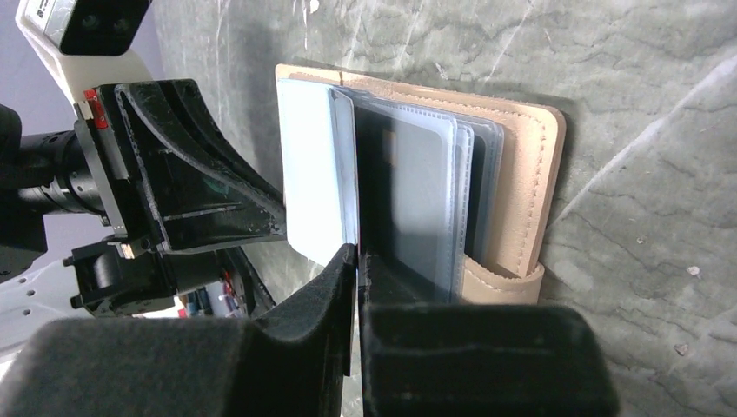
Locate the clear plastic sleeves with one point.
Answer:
[465,192]

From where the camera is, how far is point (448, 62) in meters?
0.113

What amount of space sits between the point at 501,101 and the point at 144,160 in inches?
7.82

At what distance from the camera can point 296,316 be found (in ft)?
0.253

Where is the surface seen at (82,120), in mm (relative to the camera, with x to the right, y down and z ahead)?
(-157, -46, 200)

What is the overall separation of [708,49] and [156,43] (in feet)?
2.216

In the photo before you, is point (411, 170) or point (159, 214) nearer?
point (411, 170)

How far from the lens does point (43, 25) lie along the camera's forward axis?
7.53 inches

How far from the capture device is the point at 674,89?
70mm

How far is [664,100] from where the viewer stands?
0.071 meters

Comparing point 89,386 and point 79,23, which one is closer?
point 89,386

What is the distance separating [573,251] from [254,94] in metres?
0.232

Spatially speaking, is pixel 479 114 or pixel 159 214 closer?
pixel 479 114

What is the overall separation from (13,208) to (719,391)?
0.364m

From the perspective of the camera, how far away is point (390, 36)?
0.431ft

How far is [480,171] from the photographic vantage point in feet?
0.338

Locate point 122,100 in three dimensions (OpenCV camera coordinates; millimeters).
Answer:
(-136, -57, 201)

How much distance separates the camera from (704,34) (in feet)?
0.212
